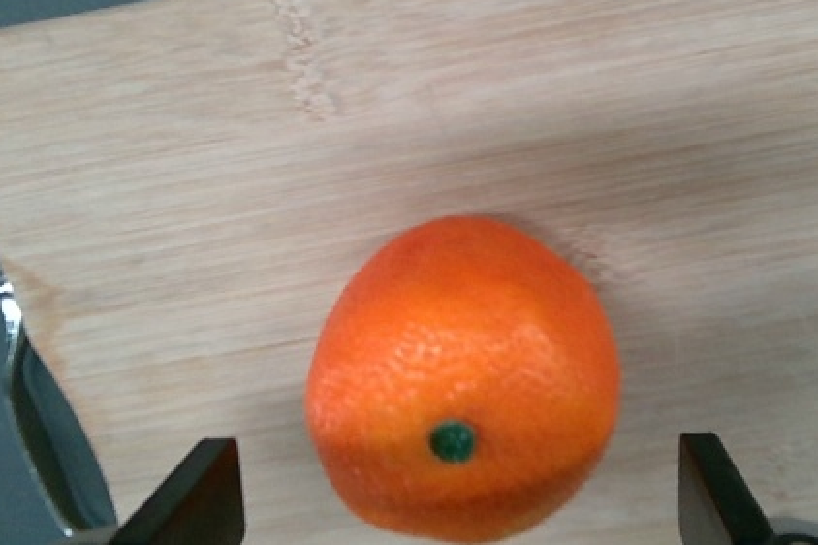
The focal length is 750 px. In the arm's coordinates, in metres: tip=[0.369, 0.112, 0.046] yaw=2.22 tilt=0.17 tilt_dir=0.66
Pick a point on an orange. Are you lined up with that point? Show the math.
Orange: pixel (462, 384)
Where the gripper would land: (462, 484)
Gap right in the image ~ 0.001 m
Gap up in the image ~ 0.029 m
Image right, in the arm's axes = (cos(yaw), sin(yaw)) = (cos(2.22), sin(2.22)) = (-0.605, 0.797)
Image up, in the arm's axes = (-sin(yaw), cos(yaw)) = (-0.797, -0.605)
Move = gap right * image right + gap up * image up = 0.001 * (-0.605, 0.797) + 0.029 * (-0.797, -0.605) = (-0.024, -0.017) m
Goal = tip + move = (0.369, 0.112) + (-0.024, -0.017) = (0.345, 0.095) m
Distance to move = sqrt((-0.024)**2 + (-0.017)**2) = 0.029 m
Lined up (within 0.02 m)? 0.029 >= 0.02, so no
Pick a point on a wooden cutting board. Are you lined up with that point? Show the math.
Wooden cutting board: pixel (811, 113)
Where the gripper would land: (462, 484)
Gap right in the image ~ 0.086 m
Gap up in the image ~ 0.074 m
Image right, in the arm's axes = (cos(yaw), sin(yaw)) = (cos(2.22), sin(2.22)) = (-0.605, 0.797)
Image up, in the arm's axes = (-sin(yaw), cos(yaw)) = (-0.797, -0.605)
Move = gap right * image right + gap up * image up = 0.086 * (-0.605, 0.797) + 0.074 * (-0.797, -0.605) = (-0.111, 0.024) m
Goal = tip + move = (0.369, 0.112) + (-0.111, 0.024) = (0.258, 0.136) m
Distance to move = sqrt((-0.111)**2 + 0.024**2) = 0.114 m
Lined up (within 0.02 m)? 0.114 >= 0.02, so no
